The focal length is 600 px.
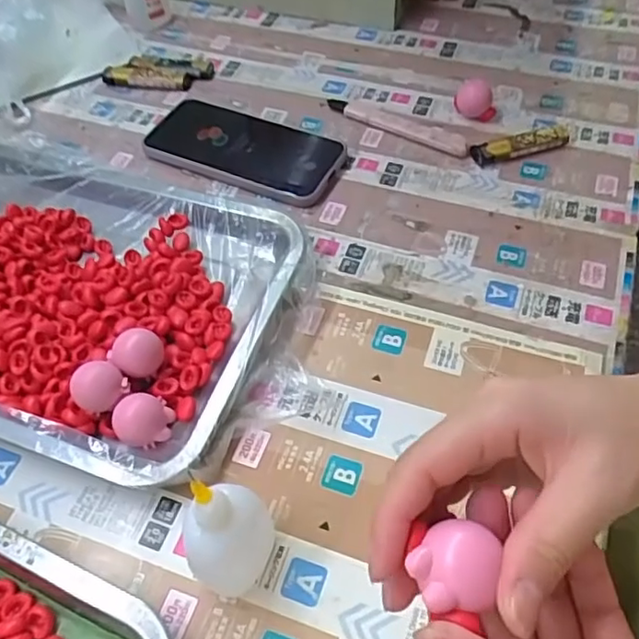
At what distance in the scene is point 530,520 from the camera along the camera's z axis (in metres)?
0.187

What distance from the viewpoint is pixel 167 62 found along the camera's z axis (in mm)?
581

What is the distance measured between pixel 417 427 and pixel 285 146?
0.266 metres

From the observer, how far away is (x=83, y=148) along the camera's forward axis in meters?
0.525

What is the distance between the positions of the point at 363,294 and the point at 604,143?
26.0cm

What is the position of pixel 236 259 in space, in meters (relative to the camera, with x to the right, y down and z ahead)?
(-0.058, -0.042, 0.422)

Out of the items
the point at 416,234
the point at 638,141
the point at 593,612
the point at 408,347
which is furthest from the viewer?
the point at 638,141

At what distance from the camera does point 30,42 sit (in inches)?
22.17

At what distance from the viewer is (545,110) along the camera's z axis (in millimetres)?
528

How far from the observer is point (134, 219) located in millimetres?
459

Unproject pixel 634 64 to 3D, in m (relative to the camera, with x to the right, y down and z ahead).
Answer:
(0.294, -0.238, 0.561)

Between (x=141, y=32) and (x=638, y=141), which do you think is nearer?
(x=638, y=141)

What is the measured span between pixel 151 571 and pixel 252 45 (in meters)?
0.512

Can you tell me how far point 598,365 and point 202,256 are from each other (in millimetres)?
270

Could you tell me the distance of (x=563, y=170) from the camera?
47.9 cm

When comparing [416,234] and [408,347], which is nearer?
[408,347]

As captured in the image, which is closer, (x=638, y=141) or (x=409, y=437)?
(x=409, y=437)

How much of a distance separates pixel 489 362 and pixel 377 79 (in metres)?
0.323

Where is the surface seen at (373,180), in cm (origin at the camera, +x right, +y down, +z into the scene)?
(4.4, -11.2, 48.6)

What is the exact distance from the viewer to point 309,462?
0.343 metres

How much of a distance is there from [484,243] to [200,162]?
0.770ft

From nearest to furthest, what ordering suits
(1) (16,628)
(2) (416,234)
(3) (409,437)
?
(1) (16,628) → (3) (409,437) → (2) (416,234)

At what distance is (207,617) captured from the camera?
0.298 metres
